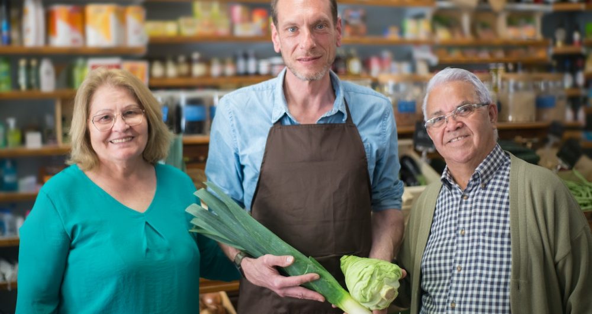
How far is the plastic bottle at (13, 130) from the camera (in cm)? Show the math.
Opposite edges: (13, 116), (13, 147)
Real span ≈ 25.7 cm
Span in the image = 147 - 116 = 31 px
Focal length ≈ 600 px
Depth = focal length × real span / span in the image = 600 × 25.7 / 31 = 497.4 cm
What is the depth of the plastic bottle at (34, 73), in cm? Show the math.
Opposite edges: (33, 58), (33, 89)
Real span ≈ 26.8 cm
Span in the image = 89 - 58 = 31 px
Depth = focal length × real span / span in the image = 600 × 26.8 / 31 = 518.7 cm
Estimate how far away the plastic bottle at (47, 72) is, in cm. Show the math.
Opposite edges: (46, 58), (48, 92)
Real span ≈ 28.3 cm
Span in the image = √((48 - 46)² + (92 - 58)²) = 34 px
Depth = focal length × real span / span in the image = 600 × 28.3 / 34 = 499.4 cm
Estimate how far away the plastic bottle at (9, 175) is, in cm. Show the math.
Opposite edges: (9, 159), (9, 191)
Real span ≈ 27.4 cm
Span in the image = 191 - 159 = 32 px
Depth = focal length × real span / span in the image = 600 × 27.4 / 32 = 513.8 cm
